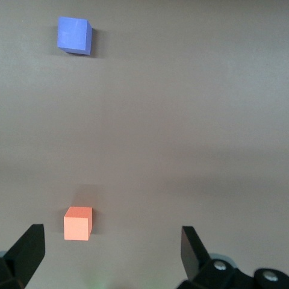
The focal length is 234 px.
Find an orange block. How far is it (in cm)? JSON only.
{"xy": [77, 223], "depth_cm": 57.8}
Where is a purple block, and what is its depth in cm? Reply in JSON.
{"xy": [74, 35], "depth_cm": 48.4}
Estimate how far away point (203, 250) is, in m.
0.116
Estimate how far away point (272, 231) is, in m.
0.643
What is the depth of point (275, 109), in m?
0.572
